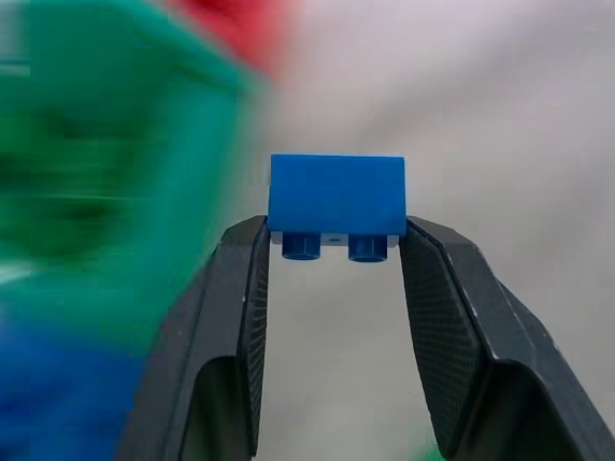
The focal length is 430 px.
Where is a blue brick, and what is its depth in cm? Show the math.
Location: (338, 196)
Edge pixels: (268, 206), (407, 210)
Apparent size = √((407 − 268)² + (210 − 206)²) = 139 px
Actual size ≈ 3.0 cm
Depth = focal length × actual size ÷ apparent size = 430 × 3.0 ÷ 139 = 9.3 cm
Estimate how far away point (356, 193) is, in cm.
9.4
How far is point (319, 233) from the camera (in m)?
0.09
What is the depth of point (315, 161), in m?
0.10
